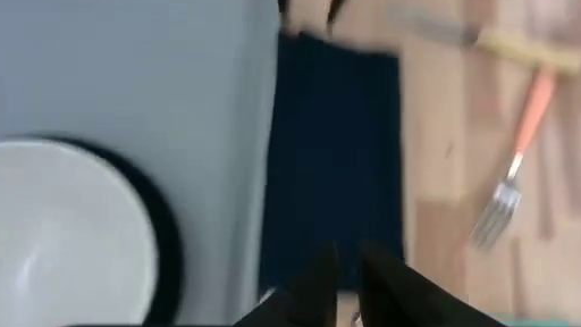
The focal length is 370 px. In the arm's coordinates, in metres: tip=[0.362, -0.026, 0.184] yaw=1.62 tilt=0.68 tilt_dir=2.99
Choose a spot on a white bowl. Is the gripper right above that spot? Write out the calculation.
White bowl: at (56, 256)
Spot straight below the gripper: (293, 292)
Gap right in the image ≈ -0.172 m
Gap up in the image ≈ 0.023 m
Image right, in the arm's axes = (cos(yaw), sin(yaw)) = (cos(1.62), sin(1.62)) = (-0.049, 0.999)
Image up, in the arm's axes = (-sin(yaw), cos(yaw)) = (-0.999, -0.049)
Move = gap right × image right + gap up × image up = -0.172 × (-0.049, 0.999) + 0.023 × (-0.999, -0.049) = (-0.015, -0.173) m
New position = tip + move = (0.362, -0.026) + (-0.015, -0.173) = (0.347, -0.199) m
Length of the move = √((-0.015)² + (-0.173)²) = 0.174 m
Lined up (within 0.02 m)? 0.174 ≥ 0.02, so no
